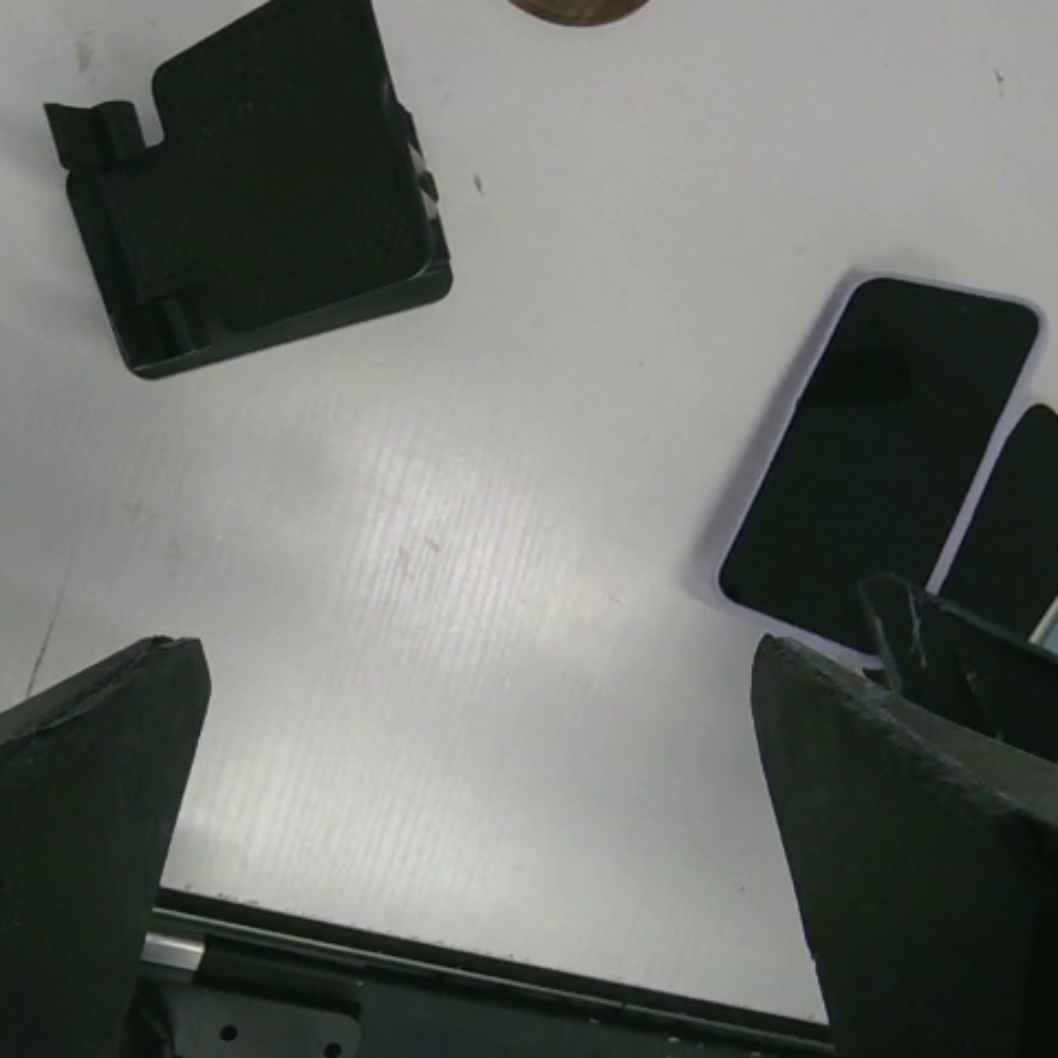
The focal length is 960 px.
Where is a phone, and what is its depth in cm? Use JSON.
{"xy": [893, 430], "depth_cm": 38.4}
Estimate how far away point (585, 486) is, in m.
0.364
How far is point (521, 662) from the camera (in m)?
0.364
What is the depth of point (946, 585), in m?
0.405
